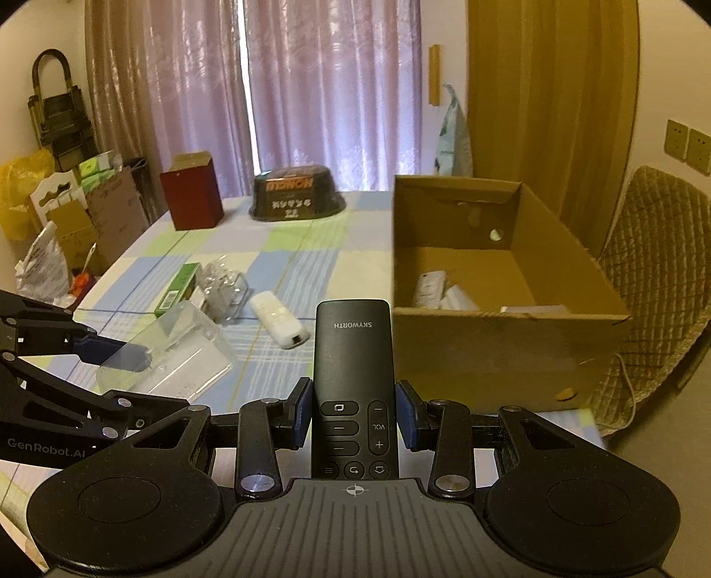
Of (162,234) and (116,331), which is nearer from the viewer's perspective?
(116,331)

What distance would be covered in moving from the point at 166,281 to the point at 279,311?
0.259 metres

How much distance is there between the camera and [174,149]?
143.0 cm

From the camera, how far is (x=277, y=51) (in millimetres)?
1166

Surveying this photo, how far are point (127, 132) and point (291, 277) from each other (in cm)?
180.3

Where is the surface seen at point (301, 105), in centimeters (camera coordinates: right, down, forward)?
(-25.4, -95.7, 135.2)

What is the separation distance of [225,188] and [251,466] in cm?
180.6

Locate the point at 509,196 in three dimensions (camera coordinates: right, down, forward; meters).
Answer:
(0.246, -0.178, 0.470)

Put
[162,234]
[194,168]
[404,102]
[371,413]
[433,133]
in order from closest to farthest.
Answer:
[371,413]
[194,168]
[162,234]
[433,133]
[404,102]

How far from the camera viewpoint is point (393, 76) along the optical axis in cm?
120.8

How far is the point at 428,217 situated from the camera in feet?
1.696

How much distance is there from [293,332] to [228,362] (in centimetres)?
20.0

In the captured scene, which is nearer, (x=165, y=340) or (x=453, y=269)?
(x=165, y=340)

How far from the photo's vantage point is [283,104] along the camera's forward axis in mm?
1347

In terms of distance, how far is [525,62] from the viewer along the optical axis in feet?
1.719

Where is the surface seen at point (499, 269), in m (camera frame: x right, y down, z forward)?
(0.232, -0.062, 0.495)

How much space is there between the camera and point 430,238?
54.1 centimetres

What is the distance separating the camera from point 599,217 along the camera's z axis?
749mm

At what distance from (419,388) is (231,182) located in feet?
5.423

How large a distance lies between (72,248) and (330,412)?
1434 mm

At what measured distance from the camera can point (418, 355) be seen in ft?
0.834

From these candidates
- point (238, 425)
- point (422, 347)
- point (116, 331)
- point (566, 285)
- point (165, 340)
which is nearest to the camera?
point (238, 425)

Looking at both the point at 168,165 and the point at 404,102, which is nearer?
the point at 404,102
